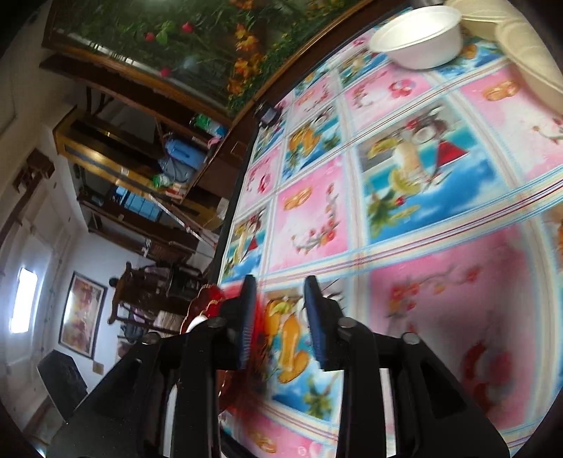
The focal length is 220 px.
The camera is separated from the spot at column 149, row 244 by 356 centimetres.
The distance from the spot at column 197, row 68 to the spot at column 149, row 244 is 343 centimetres.
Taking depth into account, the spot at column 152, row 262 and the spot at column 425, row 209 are 470 centimetres apart.
